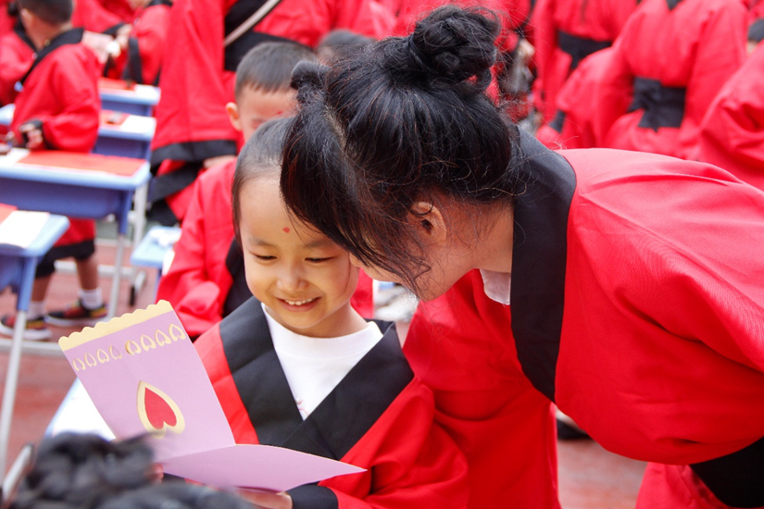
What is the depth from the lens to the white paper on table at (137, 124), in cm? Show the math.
Edge pixels: (119, 126), (154, 132)
Physical span across the line of sight ≈ 15.6 cm
Span in the image = √((154 - 119)² + (132 - 126)²) = 36 px
Focal length ≈ 730 px
Distance from the camera = focal length × physical span / span in the image = 730 × 15.6 / 36 = 316.3 cm
